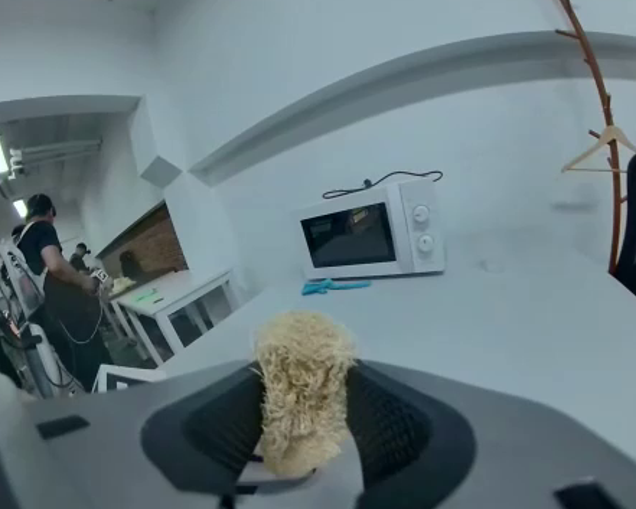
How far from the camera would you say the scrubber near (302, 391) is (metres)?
0.098m

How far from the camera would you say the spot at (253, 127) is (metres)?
1.013m

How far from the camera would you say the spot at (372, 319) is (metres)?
0.448m

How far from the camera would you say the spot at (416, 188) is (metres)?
0.484m

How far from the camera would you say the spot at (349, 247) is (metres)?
0.625m

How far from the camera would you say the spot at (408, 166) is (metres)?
0.889m

